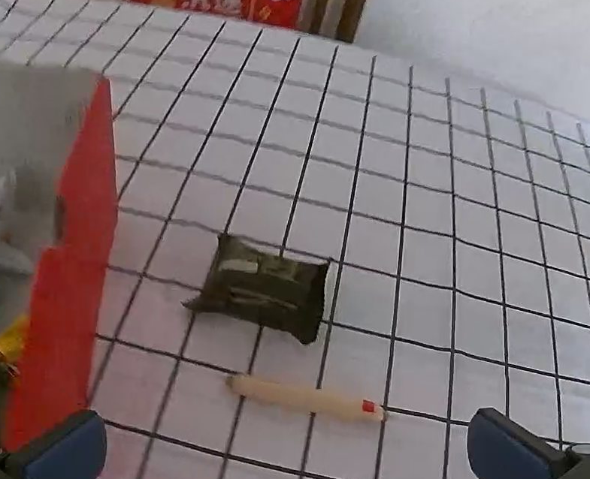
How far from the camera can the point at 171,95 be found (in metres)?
0.442

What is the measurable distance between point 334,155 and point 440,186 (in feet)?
0.281

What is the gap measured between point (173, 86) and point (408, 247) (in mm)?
235

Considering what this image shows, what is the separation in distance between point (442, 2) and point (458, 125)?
728mm

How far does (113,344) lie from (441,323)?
195 millimetres

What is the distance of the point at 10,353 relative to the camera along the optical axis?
23.3cm

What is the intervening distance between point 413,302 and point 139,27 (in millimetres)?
375

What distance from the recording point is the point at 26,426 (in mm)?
163

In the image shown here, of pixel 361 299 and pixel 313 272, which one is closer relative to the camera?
pixel 313 272

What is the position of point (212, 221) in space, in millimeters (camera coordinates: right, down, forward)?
(-53, -12, 360)

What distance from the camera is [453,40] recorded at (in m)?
1.133

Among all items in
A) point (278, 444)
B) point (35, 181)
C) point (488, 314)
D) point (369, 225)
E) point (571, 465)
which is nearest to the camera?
point (571, 465)

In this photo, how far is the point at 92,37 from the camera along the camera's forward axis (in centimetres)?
48.8

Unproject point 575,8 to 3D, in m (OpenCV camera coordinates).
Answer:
(0.596, -0.504, 1.024)

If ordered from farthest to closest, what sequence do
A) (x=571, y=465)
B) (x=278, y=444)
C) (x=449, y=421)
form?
(x=449, y=421) → (x=278, y=444) → (x=571, y=465)

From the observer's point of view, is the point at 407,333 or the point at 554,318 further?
the point at 554,318

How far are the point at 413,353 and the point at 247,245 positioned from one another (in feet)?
0.378

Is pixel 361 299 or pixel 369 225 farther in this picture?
pixel 369 225

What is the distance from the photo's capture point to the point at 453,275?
0.365 meters

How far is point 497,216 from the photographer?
0.413m

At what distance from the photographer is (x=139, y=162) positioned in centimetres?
38.6

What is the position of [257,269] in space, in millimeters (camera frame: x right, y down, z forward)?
(-21, 16, 307)

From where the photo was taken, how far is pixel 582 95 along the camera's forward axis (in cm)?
116.8
